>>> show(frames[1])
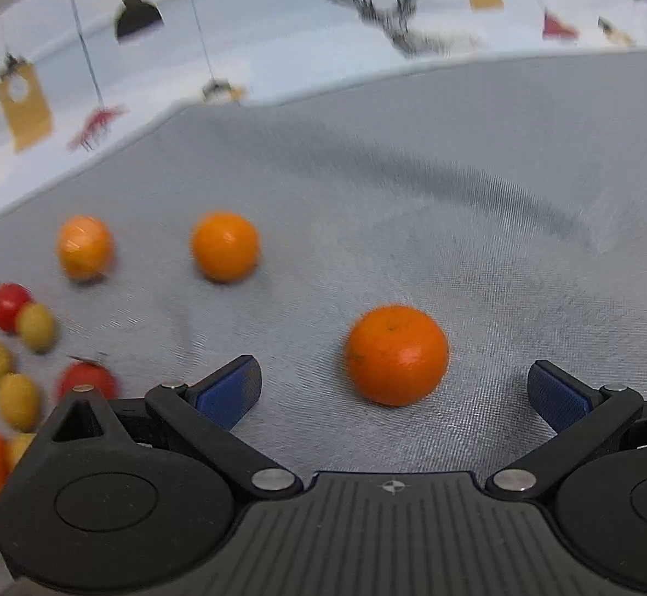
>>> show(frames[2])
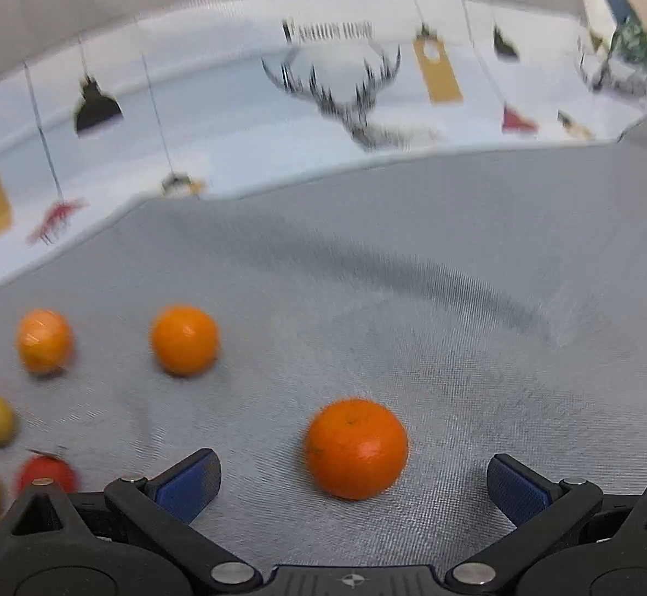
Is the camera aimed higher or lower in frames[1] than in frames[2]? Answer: lower
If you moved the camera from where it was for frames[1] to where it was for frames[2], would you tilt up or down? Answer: up
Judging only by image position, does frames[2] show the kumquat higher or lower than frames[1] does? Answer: lower
